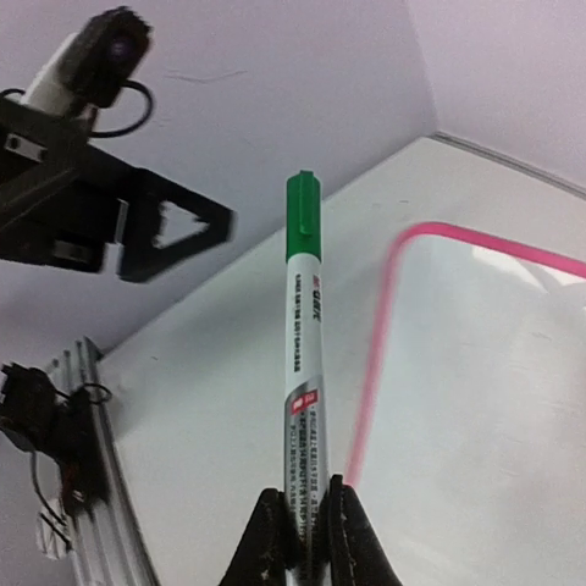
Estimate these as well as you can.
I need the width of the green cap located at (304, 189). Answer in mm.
Roughly 10 mm
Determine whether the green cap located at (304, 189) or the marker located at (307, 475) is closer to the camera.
The marker
